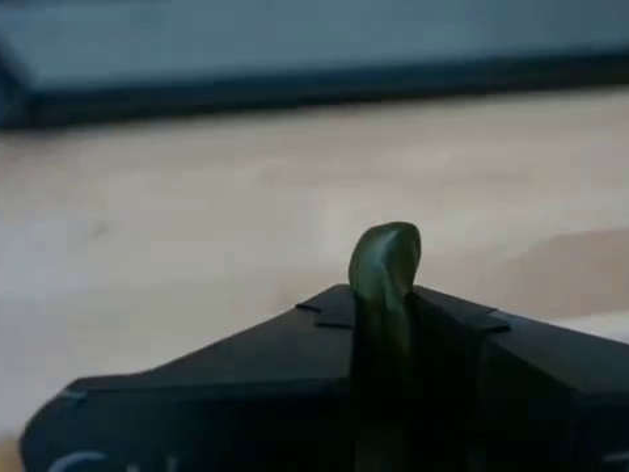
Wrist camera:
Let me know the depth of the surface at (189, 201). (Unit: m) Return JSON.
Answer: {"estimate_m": 0.229}
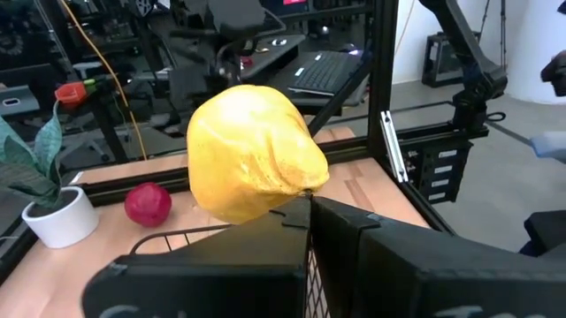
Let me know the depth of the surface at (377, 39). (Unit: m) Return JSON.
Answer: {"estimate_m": 0.535}
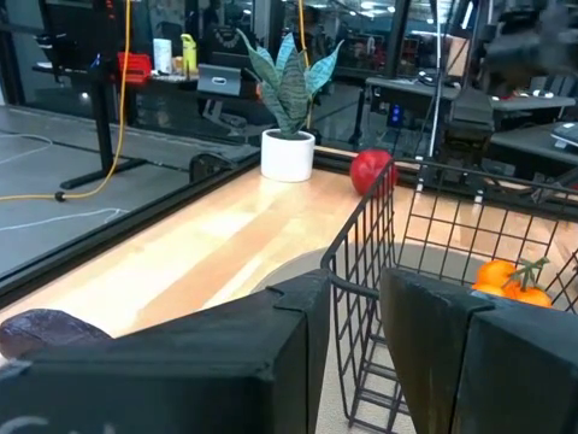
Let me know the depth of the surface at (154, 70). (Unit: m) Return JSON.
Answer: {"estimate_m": 2.471}
